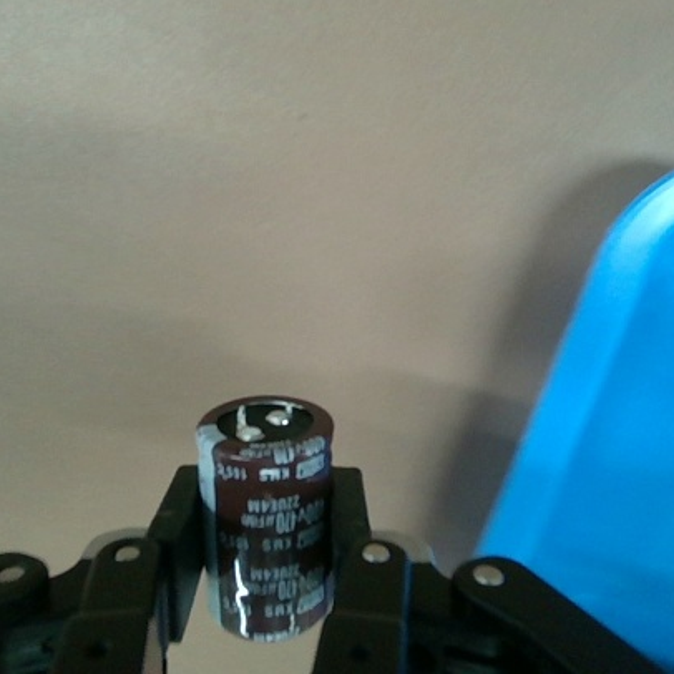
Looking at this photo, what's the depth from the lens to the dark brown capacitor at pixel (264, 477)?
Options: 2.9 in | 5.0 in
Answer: 5.0 in
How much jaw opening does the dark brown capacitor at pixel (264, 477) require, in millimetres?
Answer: 26 mm.
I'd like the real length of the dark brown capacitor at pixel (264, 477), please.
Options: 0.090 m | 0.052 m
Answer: 0.052 m
